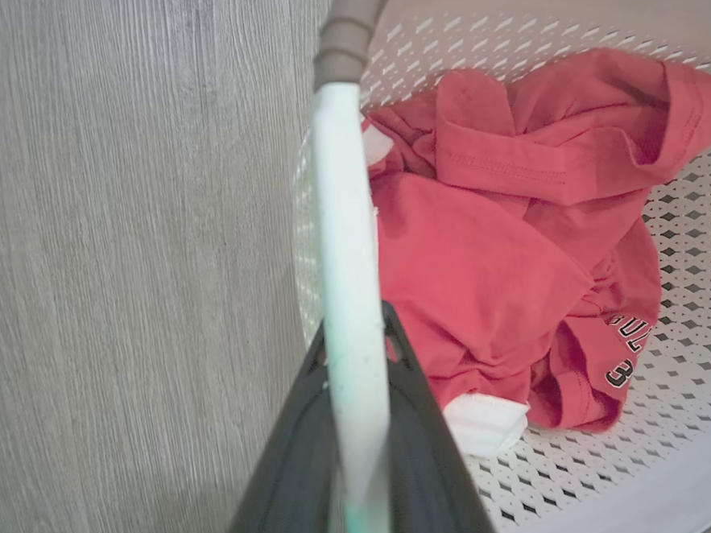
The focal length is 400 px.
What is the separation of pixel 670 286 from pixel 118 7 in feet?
1.588

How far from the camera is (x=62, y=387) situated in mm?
341

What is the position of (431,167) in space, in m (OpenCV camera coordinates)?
(0.039, -0.052, 0.200)

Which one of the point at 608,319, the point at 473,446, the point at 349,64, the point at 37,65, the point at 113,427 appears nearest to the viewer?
the point at 349,64

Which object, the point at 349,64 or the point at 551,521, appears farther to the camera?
the point at 551,521

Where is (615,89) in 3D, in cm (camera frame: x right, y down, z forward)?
(13.0, -8.8, 18.6)

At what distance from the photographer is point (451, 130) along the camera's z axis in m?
0.186

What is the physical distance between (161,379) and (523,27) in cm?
38.3

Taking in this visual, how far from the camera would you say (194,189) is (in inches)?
13.95

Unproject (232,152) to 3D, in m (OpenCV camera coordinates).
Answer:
(-0.113, -0.105, 0.360)

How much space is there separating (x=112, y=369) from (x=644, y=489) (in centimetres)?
39.7

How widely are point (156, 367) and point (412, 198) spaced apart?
0.297m

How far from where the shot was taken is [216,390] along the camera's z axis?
1.247ft

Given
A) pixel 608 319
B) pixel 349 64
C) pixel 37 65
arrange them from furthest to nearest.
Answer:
pixel 37 65
pixel 608 319
pixel 349 64

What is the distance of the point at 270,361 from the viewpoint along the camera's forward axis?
15.47 inches

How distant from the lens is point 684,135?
0.179 m

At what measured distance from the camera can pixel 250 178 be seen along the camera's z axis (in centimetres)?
36.7

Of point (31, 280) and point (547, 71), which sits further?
point (31, 280)

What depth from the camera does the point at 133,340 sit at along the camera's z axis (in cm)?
35.3

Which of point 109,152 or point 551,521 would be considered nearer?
point 551,521

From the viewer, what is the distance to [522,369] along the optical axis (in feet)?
0.699

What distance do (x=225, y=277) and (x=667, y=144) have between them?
1.117 ft

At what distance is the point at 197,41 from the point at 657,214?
39.7 cm
